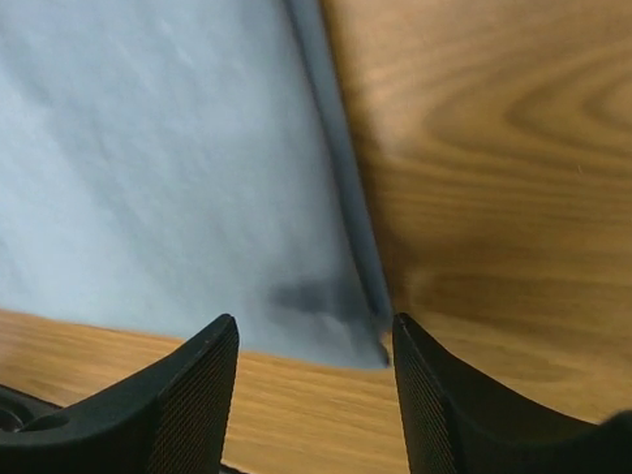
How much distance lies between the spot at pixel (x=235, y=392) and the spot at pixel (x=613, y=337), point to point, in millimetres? Approximately 166 mm.
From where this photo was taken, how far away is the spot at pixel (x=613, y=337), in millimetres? Approximately 127 mm.
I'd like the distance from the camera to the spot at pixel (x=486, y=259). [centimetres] Approximately 13.5 cm.
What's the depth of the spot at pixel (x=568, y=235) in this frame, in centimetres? Approximately 12.0 cm.
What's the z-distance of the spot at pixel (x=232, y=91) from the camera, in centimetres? Approximately 14.0 cm.
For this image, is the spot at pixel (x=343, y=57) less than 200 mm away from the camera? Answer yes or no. Yes.
